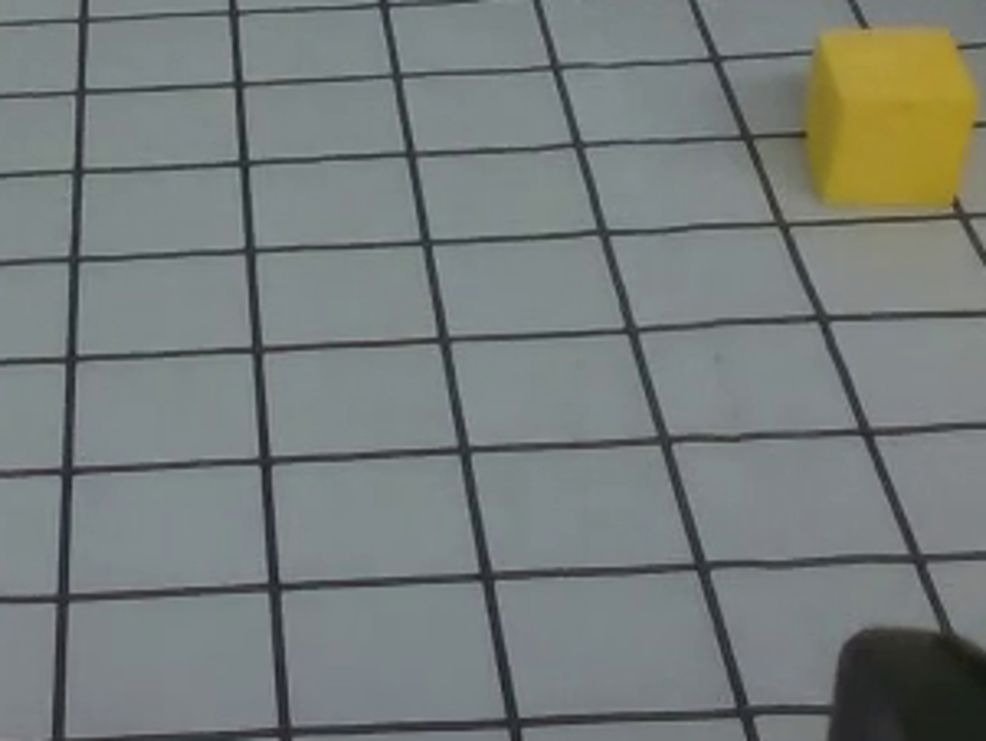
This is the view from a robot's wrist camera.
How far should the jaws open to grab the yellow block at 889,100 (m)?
0.045

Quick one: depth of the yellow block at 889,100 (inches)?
22.1

